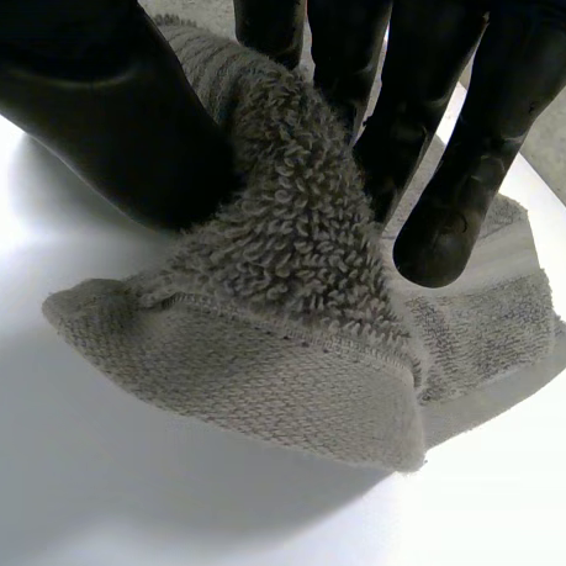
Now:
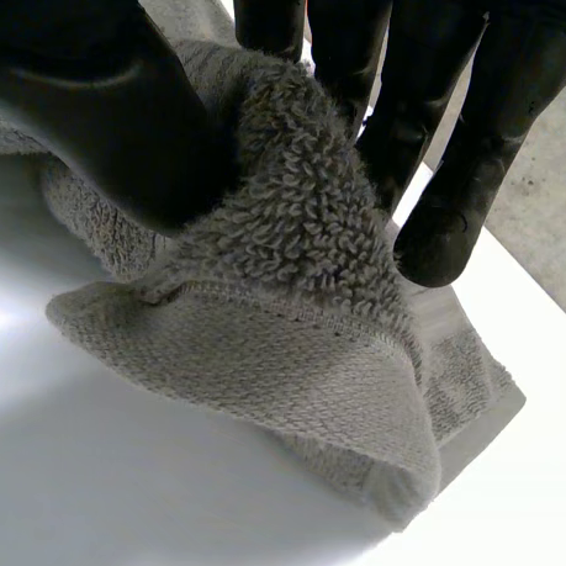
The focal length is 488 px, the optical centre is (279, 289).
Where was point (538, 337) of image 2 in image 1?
out of view
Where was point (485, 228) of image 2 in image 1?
[556, 197]
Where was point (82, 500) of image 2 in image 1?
[160, 420]
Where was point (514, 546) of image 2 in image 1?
out of view
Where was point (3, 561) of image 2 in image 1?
[91, 467]
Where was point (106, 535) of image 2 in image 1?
[182, 455]
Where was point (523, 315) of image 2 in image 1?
out of view
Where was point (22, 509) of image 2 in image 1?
[108, 423]
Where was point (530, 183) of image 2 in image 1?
out of view
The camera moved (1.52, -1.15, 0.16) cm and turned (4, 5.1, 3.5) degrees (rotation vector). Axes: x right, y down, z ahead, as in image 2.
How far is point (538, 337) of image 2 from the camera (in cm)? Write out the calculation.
In image 1: out of view, so can't triangulate
Depth ~ 49.3 cm
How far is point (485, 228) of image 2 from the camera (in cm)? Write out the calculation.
In image 1: (556, 197)
Lens distortion: small
Without the rotation = (556, 197) rotated by (-4, -5.1, -3.5) degrees = (494, 221)
Shift in x = 494 - 485 = 9 px, too small to triangulate
Depth ~ 65.3 cm
